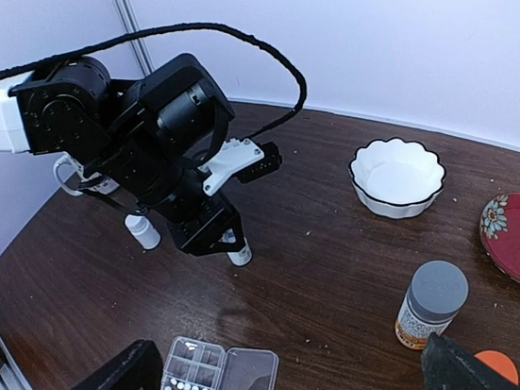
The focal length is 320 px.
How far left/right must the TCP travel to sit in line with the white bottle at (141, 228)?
left by 0.21 m
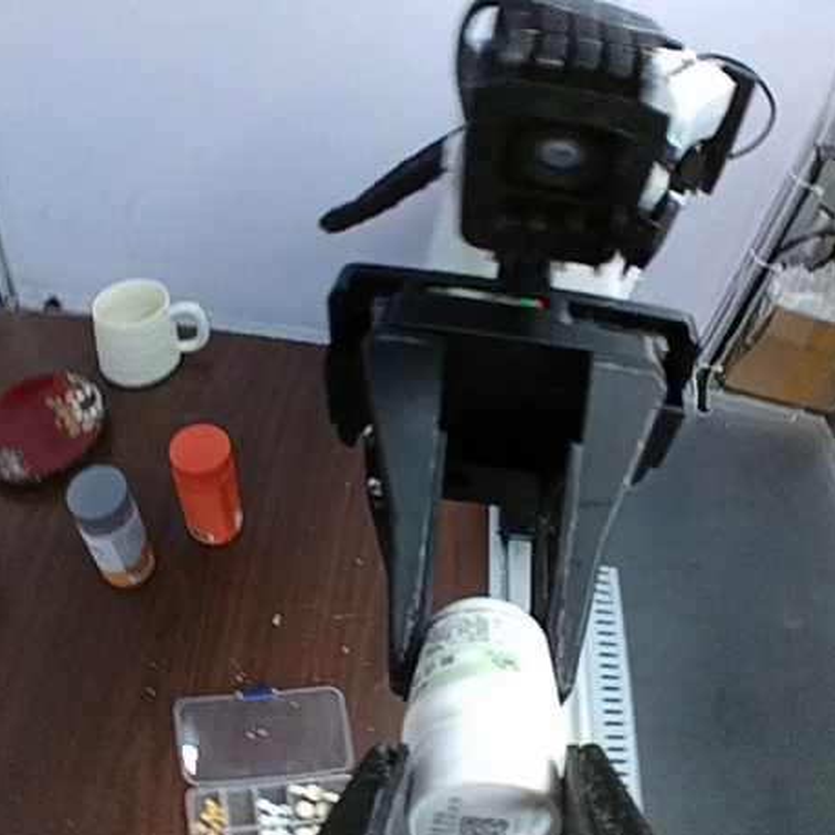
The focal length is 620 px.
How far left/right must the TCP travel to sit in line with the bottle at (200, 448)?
left by 0.23 m
